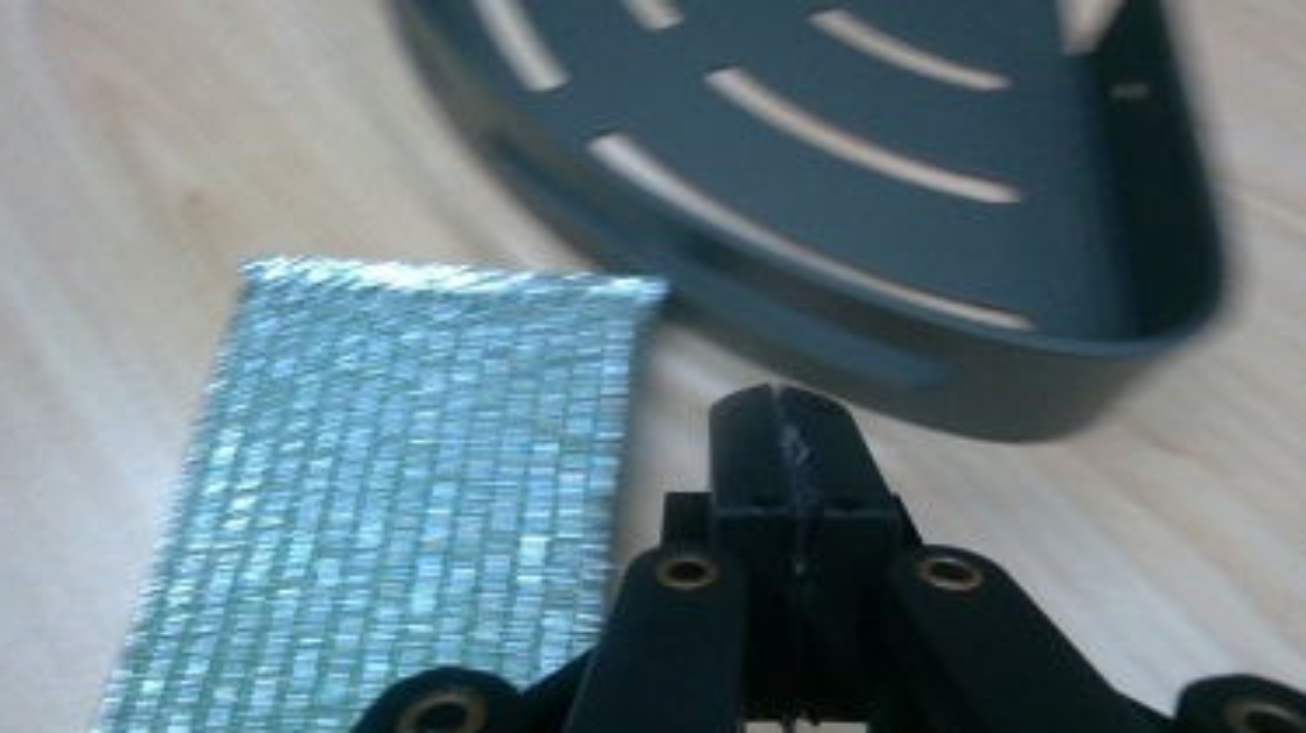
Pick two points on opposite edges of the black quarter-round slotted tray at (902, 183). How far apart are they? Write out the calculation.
True size ≈ 14.5 cm
Opposite edges: (546, 219), (1209, 219)
Size in the image = 1209 - 546 = 663 px
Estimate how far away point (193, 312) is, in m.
0.176
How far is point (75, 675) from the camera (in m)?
0.144
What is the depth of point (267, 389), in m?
0.167
